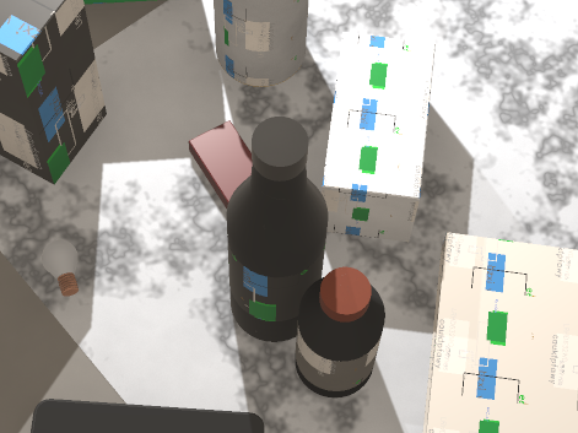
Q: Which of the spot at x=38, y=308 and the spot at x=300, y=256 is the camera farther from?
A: the spot at x=38, y=308
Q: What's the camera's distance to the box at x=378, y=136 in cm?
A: It's roughly 89.8 centimeters from the lens.
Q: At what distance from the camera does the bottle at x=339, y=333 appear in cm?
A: Roughly 80.6 centimeters.
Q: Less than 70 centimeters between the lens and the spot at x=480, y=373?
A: No.
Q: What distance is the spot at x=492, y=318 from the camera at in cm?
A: About 89.1 centimeters from the camera.
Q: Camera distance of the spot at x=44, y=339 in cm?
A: About 90.9 centimeters.
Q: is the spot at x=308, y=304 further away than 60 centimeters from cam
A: Yes.
